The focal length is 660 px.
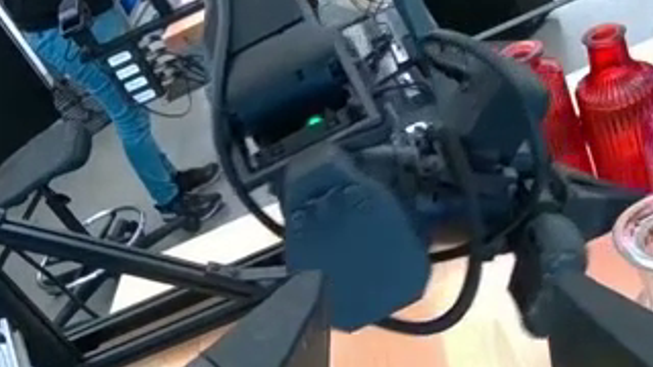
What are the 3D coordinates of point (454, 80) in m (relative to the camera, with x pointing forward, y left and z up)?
(0.354, -0.069, 0.055)

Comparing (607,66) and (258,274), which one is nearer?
(607,66)

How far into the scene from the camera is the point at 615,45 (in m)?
0.458

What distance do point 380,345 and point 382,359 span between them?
1.6 cm

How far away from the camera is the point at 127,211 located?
3002 millimetres

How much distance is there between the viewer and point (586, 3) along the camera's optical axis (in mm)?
2878

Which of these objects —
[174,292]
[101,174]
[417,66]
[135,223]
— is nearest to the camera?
[417,66]

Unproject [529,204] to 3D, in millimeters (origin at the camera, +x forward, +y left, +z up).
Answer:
(341, -107, -11)

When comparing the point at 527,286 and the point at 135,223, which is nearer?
the point at 527,286

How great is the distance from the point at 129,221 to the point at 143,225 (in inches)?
3.00

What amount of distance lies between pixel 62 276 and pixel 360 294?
2.681 m

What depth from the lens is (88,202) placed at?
3303 mm

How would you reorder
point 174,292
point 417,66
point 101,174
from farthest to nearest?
point 101,174
point 174,292
point 417,66

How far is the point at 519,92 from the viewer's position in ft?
1.086

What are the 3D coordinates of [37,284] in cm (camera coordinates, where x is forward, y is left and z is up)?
(282.0, 120.0, -42.3)

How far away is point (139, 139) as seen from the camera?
257.0cm

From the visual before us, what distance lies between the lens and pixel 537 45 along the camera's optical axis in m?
0.487

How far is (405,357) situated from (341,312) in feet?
0.882

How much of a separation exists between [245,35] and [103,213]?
2.972 metres

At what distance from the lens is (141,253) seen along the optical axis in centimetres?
64.1

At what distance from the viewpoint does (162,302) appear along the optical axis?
0.721 metres

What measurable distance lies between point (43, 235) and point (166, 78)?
1.455 meters
